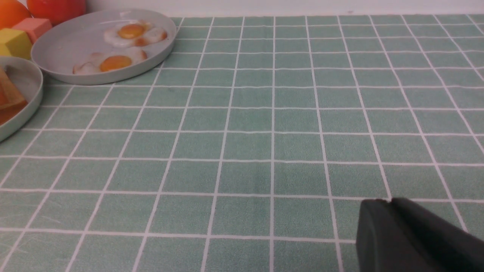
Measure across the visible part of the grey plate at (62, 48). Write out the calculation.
Physical size ≈ 18.1 cm
Opposite edges: (33, 61), (175, 32)
Size in pixels = √((175 − 33)² + (61 − 32)²) = 145 px
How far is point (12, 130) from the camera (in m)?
0.350
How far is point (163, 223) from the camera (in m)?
0.272
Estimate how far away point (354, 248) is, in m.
0.250
